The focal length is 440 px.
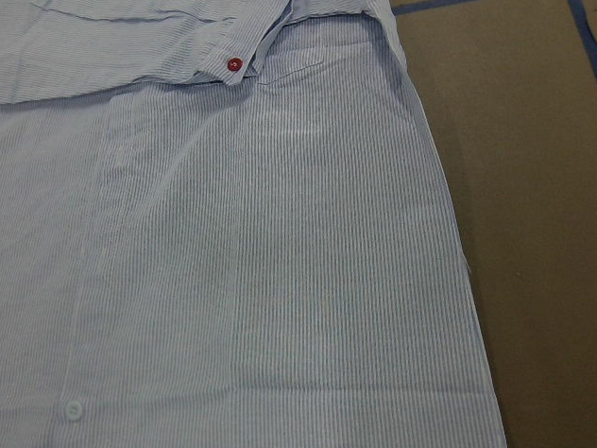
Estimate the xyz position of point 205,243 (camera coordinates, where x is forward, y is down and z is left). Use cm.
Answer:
(32.8, 1.5, 7.0)

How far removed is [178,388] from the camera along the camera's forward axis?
0.29 metres

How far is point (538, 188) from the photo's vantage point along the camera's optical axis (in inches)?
11.56

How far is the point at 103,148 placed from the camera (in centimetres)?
38.1

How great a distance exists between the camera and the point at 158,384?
29.5 centimetres

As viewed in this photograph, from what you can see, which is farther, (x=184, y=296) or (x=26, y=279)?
(x=26, y=279)

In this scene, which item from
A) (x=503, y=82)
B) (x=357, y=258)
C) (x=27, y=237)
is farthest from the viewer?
(x=27, y=237)

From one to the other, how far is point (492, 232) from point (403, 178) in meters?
0.07

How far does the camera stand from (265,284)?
1.006 ft

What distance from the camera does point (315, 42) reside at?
379 millimetres

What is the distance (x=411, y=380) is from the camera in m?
0.27

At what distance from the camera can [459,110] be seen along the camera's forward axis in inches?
12.88

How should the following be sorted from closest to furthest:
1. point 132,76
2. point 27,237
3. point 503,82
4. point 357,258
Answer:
point 357,258, point 503,82, point 27,237, point 132,76

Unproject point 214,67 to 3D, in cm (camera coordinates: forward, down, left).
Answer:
(36.5, -13.1, 7.0)

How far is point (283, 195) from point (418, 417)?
6.87 inches

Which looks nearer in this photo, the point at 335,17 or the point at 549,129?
the point at 549,129

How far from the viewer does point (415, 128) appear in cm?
32.5

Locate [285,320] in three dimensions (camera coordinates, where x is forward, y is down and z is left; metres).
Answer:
(0.294, 0.065, 0.009)

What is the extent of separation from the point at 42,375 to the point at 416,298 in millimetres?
269

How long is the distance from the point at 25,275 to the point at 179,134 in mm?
167

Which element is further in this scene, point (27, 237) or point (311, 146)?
point (27, 237)

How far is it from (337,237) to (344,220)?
0.044 ft

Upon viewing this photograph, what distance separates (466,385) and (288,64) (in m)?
0.28
